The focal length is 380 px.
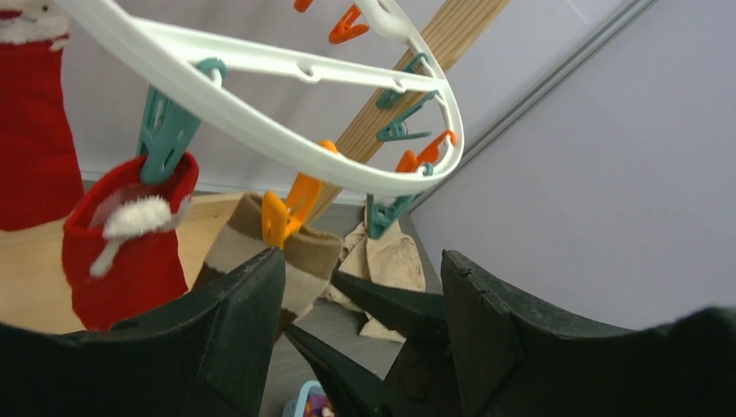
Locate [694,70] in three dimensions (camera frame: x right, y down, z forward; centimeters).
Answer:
(55.2, -23.6, 62.6)

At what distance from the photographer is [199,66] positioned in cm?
14.6

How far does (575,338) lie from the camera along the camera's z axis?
5.3 centimetres

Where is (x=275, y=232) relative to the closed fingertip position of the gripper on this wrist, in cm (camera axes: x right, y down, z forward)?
(-4.5, -0.7, 4.4)

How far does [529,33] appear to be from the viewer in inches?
26.74

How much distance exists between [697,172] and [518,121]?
34.1 centimetres

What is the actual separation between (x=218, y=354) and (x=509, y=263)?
835mm

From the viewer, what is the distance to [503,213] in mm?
857

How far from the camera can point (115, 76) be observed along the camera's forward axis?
47.6 centimetres

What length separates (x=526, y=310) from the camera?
0.082m

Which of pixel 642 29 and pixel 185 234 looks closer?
pixel 185 234

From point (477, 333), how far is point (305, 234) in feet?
0.419

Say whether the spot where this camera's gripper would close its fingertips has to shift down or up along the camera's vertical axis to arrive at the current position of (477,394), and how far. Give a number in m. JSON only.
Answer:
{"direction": "down", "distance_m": 0.031}

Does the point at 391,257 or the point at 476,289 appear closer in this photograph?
the point at 476,289

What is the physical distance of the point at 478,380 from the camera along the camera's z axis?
0.098 m

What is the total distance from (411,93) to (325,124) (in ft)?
1.100

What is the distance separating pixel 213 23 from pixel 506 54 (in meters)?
0.516

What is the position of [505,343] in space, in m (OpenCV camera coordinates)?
(0.029, 0.028, 0.079)

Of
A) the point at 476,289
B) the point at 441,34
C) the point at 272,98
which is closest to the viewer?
the point at 476,289

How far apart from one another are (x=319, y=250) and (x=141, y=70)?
0.390 ft

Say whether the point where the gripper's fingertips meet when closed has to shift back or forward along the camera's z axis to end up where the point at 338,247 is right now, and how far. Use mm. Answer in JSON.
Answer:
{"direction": "forward", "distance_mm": 65}

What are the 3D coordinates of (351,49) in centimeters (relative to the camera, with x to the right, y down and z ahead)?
(-2.5, -24.7, 57.0)

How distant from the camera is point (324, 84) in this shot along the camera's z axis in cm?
60.9

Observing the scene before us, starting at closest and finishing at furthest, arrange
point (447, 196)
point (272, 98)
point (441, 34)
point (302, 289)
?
point (302, 289)
point (441, 34)
point (272, 98)
point (447, 196)

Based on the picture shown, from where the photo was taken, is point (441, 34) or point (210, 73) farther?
point (441, 34)

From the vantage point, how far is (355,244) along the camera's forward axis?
805 mm

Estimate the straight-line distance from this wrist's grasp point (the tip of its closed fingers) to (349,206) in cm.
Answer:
74.7
